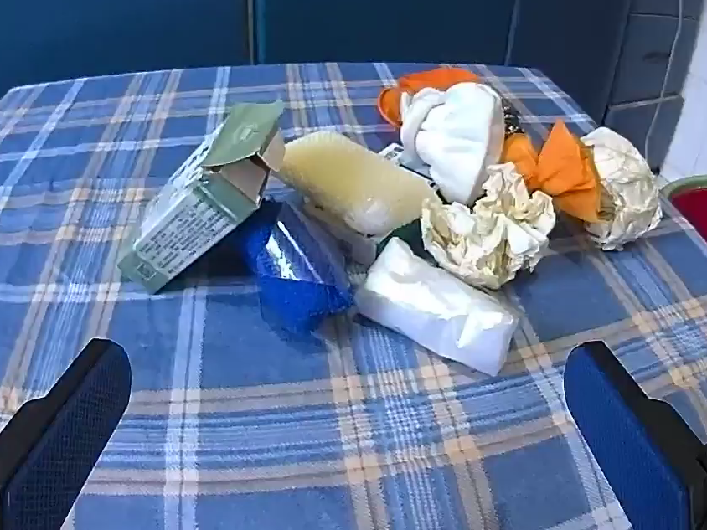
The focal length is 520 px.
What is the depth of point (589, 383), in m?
0.090
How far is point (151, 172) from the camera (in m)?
0.331
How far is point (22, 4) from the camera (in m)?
0.499
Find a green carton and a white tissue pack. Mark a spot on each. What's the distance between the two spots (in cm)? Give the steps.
Green carton: pixel (217, 186), depth: about 20.3 cm
White tissue pack: pixel (407, 295), depth: about 21.5 cm
Gap in the image plane: about 9.0 cm
Depth gap = 21.5 - 20.3 = 1.2 cm
Straight-line distance = sqrt(gap in the image plane^2 + depth gap^2) = sqrt(9.0^2 + 1.2^2) = 9.1 cm
